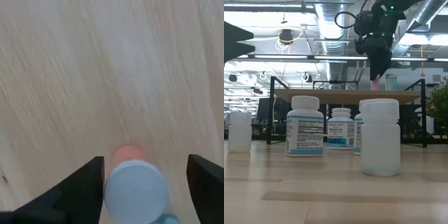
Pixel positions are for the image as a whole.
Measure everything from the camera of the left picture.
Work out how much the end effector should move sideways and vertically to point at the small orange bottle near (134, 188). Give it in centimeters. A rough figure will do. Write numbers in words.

left by one centimetre, down by one centimetre

